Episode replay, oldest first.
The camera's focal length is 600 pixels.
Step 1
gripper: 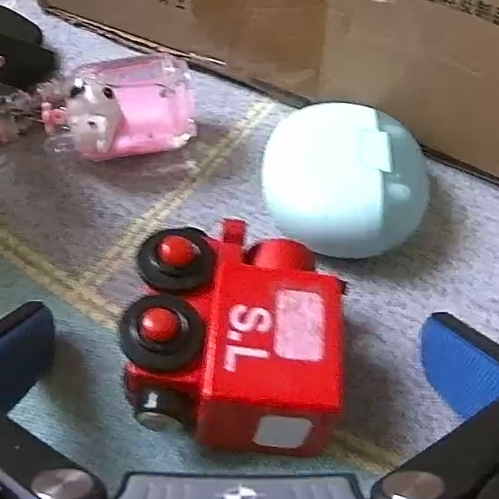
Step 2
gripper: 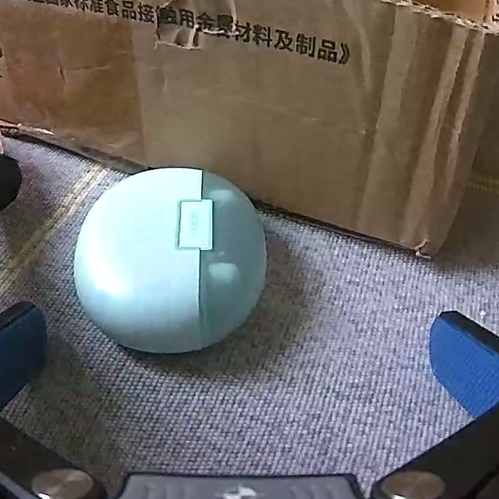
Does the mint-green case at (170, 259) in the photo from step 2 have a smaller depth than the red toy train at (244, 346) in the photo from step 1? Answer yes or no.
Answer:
no
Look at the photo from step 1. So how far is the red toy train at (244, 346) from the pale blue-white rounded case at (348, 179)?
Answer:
about 71 mm
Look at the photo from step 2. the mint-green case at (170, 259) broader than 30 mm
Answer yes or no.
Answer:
yes
